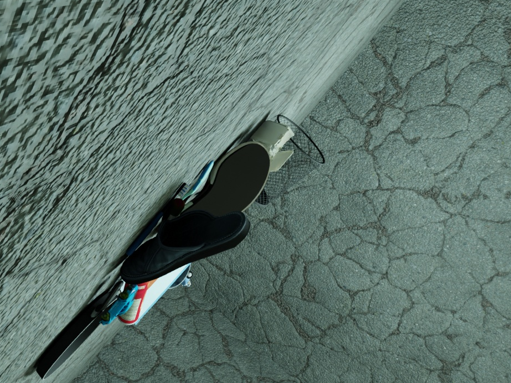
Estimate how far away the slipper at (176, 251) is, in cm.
90.5
